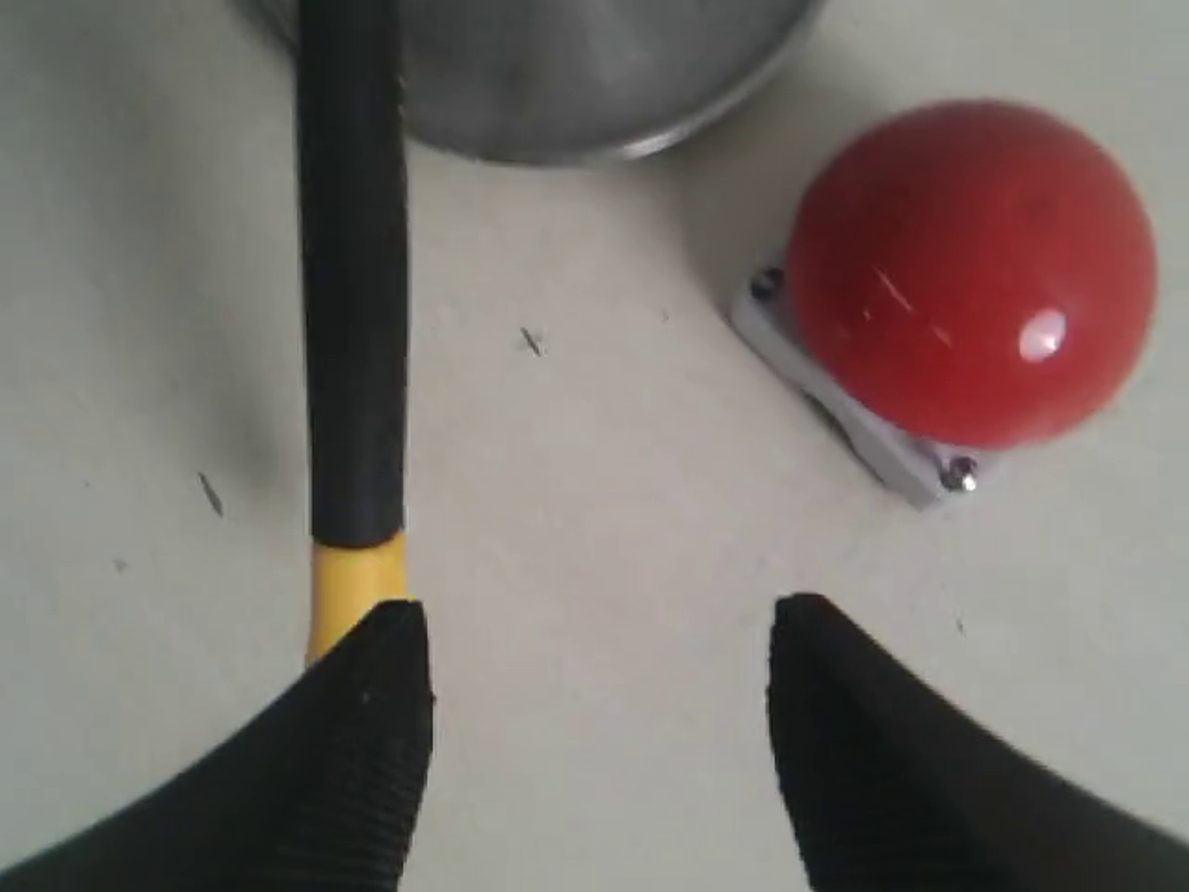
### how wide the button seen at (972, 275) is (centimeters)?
8.7 centimeters

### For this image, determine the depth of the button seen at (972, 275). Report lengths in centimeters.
21.1 centimeters

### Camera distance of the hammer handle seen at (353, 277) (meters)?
0.182 meters

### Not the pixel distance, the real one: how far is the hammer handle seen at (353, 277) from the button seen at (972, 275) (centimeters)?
13.8 centimeters

